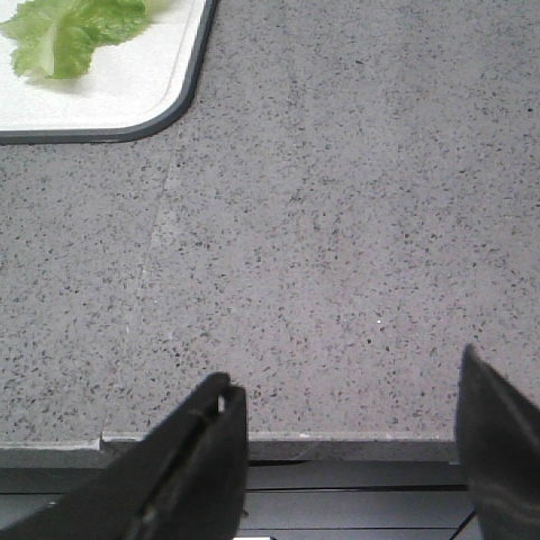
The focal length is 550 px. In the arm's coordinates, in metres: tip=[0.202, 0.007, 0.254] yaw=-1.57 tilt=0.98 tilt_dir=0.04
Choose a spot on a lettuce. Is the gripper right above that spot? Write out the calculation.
Lettuce: pixel (56, 33)
Where the gripper would land: (377, 534)
Offset right in the picture ≈ -0.208 m
Offset up in the picture ≈ 0.322 m
Picture right, in the arm's axes = (cos(yaw), sin(yaw)) = (cos(-1.57), sin(-1.57)) = (0.001, -1.000)
Picture up, in the arm's axes = (-sin(yaw), cos(yaw)) = (1.000, 0.001)
Move = offset right × picture right + offset up × picture up = -0.208 × (0.001, -1.000) + 0.322 × (1.000, 0.001) = (0.322, 0.208) m
New position = tip + move = (0.202, 0.007) + (0.322, 0.208) = (0.524, 0.215) m
Length of the move = √(0.322² + 0.208²) = 0.383 m
Lined up (within 0.02 m)? 0.383 ≥ 0.02, so no
